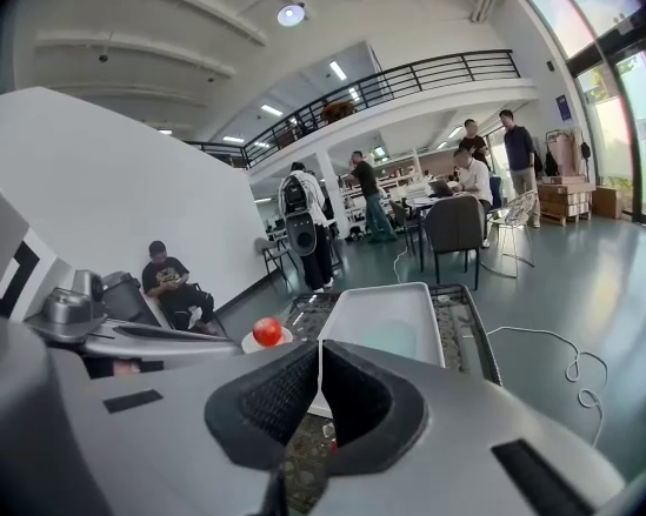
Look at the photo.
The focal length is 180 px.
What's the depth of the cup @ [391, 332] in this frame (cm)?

37

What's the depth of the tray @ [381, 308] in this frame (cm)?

46

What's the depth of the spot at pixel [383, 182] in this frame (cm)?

373

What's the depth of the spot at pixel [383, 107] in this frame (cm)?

297

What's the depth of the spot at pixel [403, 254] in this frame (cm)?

244

